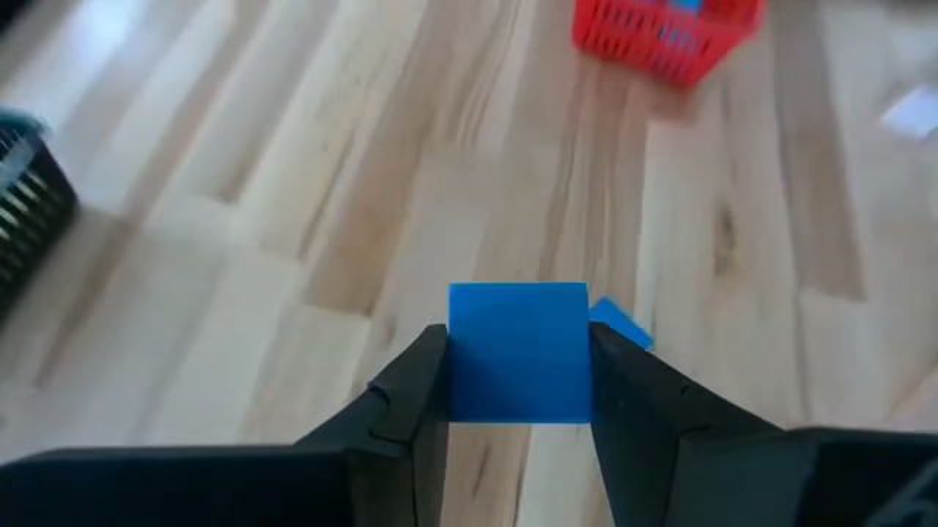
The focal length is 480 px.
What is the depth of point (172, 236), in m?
0.251
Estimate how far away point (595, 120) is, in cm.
30.7
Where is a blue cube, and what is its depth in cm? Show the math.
Pixel: (516, 349)
Edge pixels: (520, 284), (520, 422)
Span in the image = 422 - 284 = 138 px
Physical span ≈ 2.8 cm
Depth = focal length * physical span / span in the image = 480 * 2.8 / 138 = 9.7 cm
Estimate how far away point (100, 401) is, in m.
0.215
